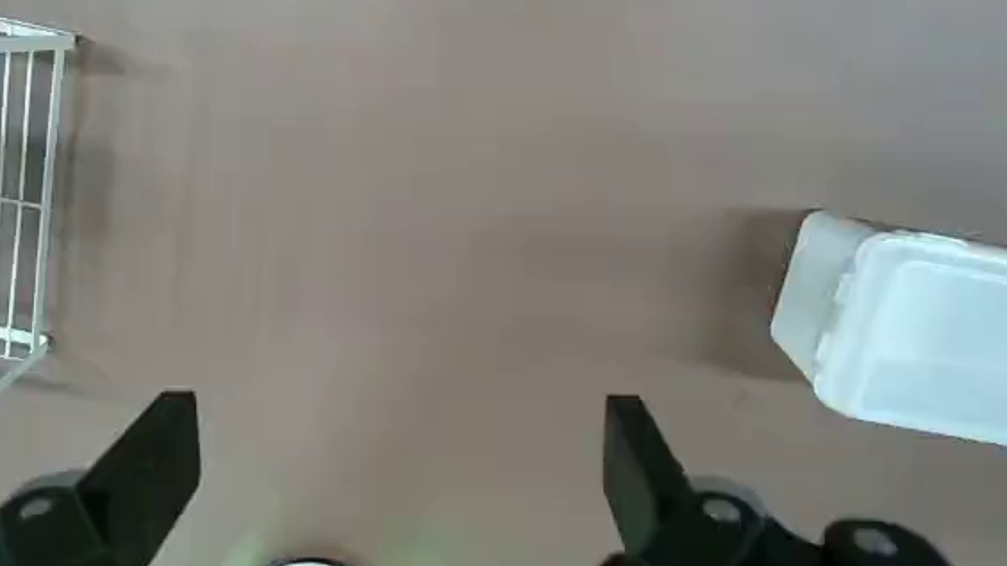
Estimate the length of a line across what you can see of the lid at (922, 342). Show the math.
Actual span ≈ 15.2 cm
Opposite edges: (908, 428), (940, 237)
Apparent span = √((940 - 908)² + (428 - 237)²) = 194 px
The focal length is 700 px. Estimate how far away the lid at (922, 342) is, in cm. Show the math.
Depth = focal length × actual span / apparent span = 700 × 15.2 / 194 = 54.8 cm
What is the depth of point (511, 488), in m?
0.699
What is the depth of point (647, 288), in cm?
65.0
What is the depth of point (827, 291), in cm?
56.4
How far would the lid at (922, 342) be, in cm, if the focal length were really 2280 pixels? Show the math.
Depth = focal length × actual span / apparent span = 2280 × 15.2 / 194 = 178.6 cm
